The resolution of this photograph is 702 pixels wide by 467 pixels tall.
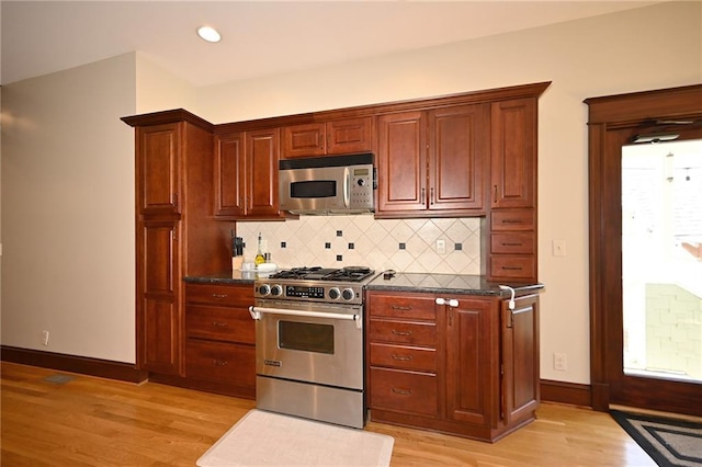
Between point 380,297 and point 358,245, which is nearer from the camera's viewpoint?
point 380,297

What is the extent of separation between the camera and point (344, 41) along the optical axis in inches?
108

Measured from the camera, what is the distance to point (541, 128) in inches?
100

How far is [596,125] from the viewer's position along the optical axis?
2.39 metres

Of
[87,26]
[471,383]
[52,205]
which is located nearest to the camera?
[471,383]

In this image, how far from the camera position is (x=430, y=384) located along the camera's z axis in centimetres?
214

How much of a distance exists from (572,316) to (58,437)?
3786 millimetres

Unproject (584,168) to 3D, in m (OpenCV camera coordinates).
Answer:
(1.81, -0.51, 2.46)

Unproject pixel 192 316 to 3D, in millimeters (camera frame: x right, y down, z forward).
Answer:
(-1378, 720, 2748)

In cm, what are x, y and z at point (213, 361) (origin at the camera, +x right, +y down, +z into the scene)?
(-116, 108, 266)

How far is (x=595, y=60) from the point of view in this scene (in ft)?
7.97

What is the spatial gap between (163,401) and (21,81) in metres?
3.75

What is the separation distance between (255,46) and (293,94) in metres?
0.56

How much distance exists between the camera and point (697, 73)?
2244mm

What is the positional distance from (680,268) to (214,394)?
12.7 feet

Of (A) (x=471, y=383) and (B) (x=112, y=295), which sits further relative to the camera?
(B) (x=112, y=295)

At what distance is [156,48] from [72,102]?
112 centimetres

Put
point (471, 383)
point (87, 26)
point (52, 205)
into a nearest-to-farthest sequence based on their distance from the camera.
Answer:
point (471, 383)
point (87, 26)
point (52, 205)

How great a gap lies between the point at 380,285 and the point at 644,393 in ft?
7.05

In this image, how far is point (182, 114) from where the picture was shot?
2723 mm

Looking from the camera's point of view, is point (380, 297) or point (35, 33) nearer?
point (380, 297)

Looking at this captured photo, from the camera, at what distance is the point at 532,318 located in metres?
2.26

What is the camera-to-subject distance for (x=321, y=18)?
2.46 metres
